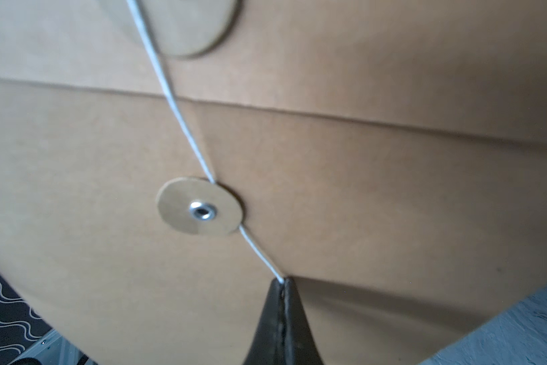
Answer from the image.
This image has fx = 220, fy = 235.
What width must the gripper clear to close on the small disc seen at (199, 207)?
2.9 cm
